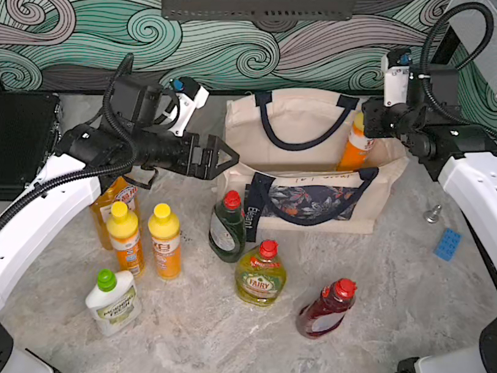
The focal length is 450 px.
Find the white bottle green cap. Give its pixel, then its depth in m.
(114, 304), 0.747 m
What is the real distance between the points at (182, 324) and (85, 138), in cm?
47.5
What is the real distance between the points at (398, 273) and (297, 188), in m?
0.281
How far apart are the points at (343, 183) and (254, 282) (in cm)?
25.6
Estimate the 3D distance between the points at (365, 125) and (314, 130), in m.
0.212
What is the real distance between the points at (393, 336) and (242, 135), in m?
0.474
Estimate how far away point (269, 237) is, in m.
0.959
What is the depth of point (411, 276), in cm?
90.3
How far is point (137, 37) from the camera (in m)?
1.150
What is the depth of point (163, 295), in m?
0.877
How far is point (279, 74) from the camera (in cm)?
124.4
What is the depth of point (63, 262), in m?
0.922
